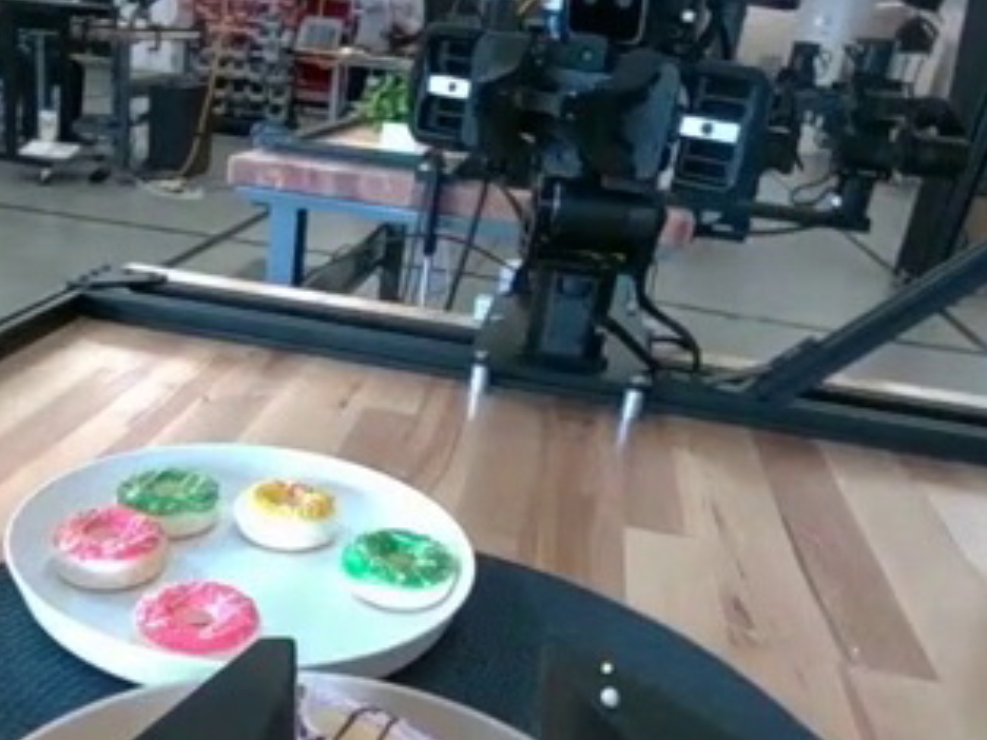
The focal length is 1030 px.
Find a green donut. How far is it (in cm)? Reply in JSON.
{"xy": [397, 558], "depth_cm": 43.9}
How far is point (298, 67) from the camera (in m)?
4.524
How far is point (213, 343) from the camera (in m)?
0.775
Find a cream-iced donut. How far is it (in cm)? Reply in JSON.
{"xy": [109, 539], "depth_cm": 43.0}
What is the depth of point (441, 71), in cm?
56.4
